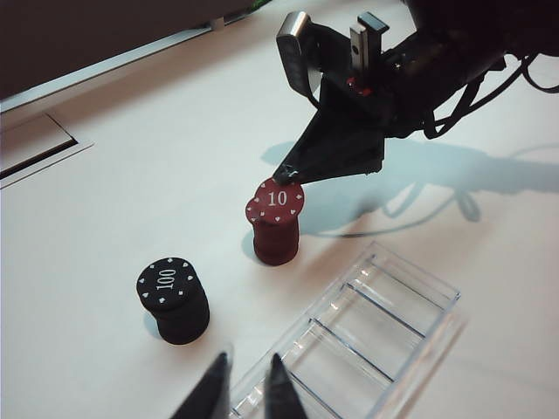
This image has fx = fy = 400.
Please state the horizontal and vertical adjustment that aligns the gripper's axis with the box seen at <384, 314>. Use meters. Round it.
Aligning the claw with the box seen at <384, 314> in the gripper's frame takes 0.08 m right and 0.14 m down.
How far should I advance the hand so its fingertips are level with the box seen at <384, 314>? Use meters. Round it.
Around 0.16 m forward.
